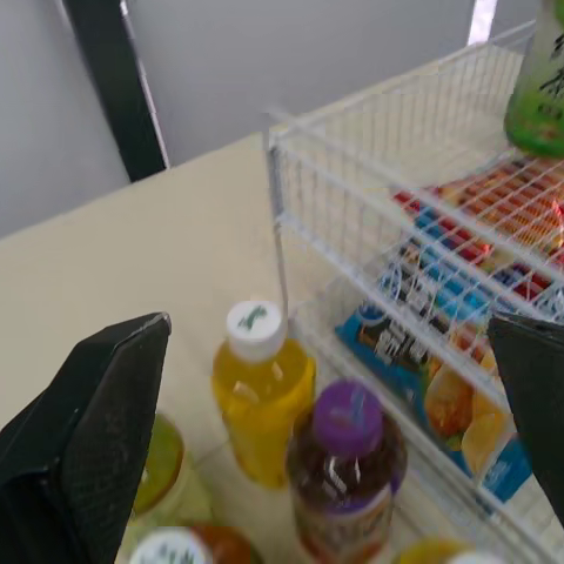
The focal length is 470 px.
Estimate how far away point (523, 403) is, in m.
0.089
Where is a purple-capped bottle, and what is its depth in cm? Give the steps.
Location: (347, 458)
Edge pixels: (287, 472), (403, 472)
Apparent size = 403 − 287 = 116 px
Actual size ≈ 5.6 cm
Distance from the camera = focal length × actual size / apparent size = 470 × 5.6 / 116 = 22.7 cm
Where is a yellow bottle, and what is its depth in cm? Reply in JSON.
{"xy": [262, 370], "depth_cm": 25.0}
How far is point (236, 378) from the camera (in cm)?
25.4
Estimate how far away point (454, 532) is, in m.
0.292
